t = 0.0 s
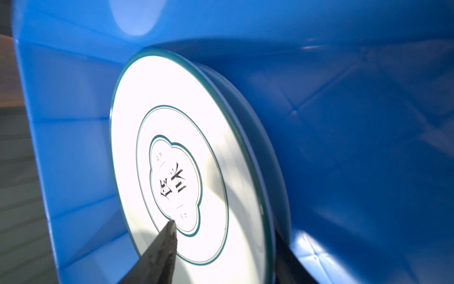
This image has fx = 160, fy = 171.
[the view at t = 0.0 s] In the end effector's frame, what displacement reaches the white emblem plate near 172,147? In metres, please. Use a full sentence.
My fingers reach the white emblem plate near 172,147 once I move 0.04 m left, 0.02 m up and 0.05 m forward.
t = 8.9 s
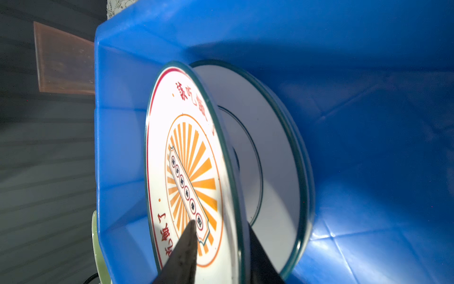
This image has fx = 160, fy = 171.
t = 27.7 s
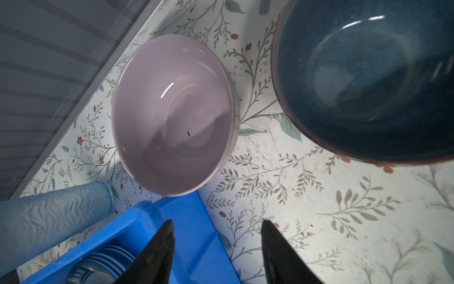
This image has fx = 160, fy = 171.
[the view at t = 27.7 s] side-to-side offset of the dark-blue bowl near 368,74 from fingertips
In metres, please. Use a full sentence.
To line the gripper up with the dark-blue bowl near 368,74, it needs to move 0.14 m right.
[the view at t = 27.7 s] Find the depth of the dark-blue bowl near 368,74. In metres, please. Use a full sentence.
The dark-blue bowl near 368,74 is at a depth of 0.15 m.
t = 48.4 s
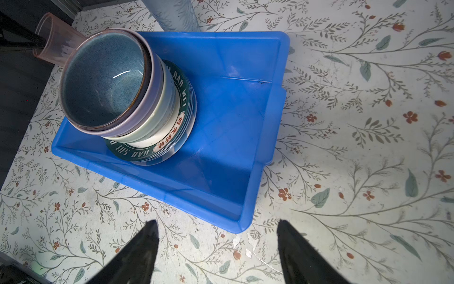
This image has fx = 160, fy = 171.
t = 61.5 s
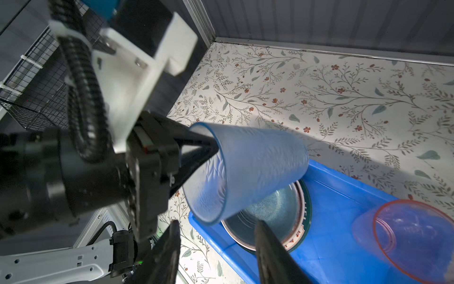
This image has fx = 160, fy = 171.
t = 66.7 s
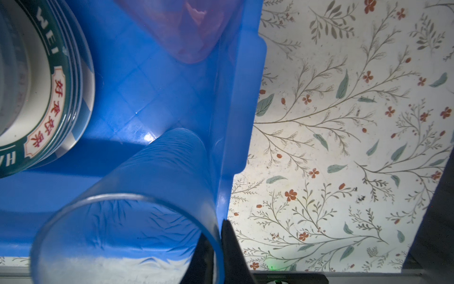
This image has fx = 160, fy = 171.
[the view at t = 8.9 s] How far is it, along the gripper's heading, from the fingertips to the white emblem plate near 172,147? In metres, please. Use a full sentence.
The approach-axis offset between the TCP and the white emblem plate near 172,147 is 0.08 m.
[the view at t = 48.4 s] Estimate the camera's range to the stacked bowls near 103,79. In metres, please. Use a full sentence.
The depth at the stacked bowls near 103,79 is 0.28 m.
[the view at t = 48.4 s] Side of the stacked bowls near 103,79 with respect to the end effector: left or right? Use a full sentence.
The stacked bowls near 103,79 are positioned to the gripper's left.
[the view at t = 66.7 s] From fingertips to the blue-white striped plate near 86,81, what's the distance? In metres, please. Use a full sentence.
The blue-white striped plate near 86,81 is located 0.18 m from the end effector's fingertips.
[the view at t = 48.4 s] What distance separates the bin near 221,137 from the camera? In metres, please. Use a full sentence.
Along the camera's viewing axis, the bin near 221,137 is 0.30 m out.
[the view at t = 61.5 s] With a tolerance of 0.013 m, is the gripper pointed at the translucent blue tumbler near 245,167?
no
